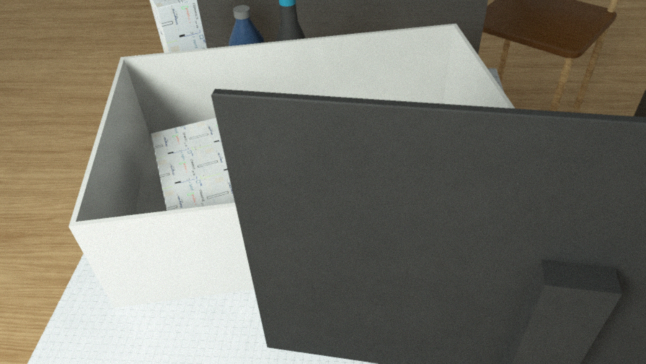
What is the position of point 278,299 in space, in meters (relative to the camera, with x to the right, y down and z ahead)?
(-0.045, 0.118, 0.526)

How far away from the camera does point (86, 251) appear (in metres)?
0.648

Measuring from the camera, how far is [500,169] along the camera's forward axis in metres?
0.363

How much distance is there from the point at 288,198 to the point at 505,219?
0.556ft

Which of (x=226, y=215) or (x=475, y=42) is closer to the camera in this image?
(x=226, y=215)

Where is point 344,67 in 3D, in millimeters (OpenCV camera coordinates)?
(40, -213, 971)

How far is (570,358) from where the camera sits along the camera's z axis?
0.459 meters

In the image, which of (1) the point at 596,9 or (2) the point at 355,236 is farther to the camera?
(1) the point at 596,9

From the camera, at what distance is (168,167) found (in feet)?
2.690

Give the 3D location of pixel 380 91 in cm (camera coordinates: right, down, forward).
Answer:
(11.2, -17.7, 101.7)

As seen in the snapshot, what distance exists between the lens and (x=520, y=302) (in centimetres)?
46.0

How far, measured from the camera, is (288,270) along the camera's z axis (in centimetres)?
48.9

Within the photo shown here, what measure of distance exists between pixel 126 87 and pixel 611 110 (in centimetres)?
217.1

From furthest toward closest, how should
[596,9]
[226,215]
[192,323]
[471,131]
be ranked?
[596,9]
[192,323]
[226,215]
[471,131]

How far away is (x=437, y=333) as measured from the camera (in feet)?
1.695

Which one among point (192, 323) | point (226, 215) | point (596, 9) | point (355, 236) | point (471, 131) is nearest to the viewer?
point (471, 131)

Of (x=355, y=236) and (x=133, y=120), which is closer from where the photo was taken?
(x=355, y=236)

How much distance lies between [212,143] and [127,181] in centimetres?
14.8

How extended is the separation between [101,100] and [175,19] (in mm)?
1779

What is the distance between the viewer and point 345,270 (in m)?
0.473

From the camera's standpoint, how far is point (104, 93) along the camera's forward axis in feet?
8.524

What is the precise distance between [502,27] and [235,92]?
1.845 meters

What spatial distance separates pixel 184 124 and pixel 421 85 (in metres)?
0.469
